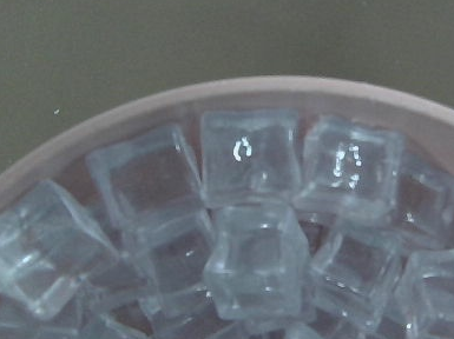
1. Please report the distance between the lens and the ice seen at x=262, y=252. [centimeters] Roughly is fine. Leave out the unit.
14
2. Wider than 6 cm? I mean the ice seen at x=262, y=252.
no
